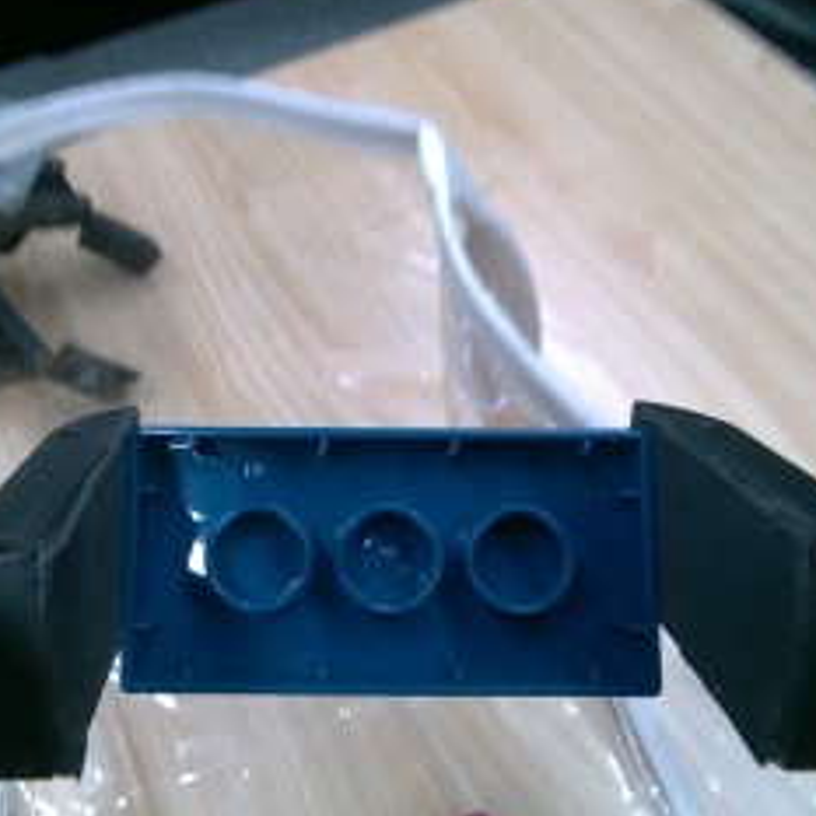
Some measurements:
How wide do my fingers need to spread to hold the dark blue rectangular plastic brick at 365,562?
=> Just about 3.0 centimetres.
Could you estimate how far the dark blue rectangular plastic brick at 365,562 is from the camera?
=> Roughly 9.0 centimetres.
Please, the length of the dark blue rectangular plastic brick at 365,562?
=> Around 6.1 centimetres long.
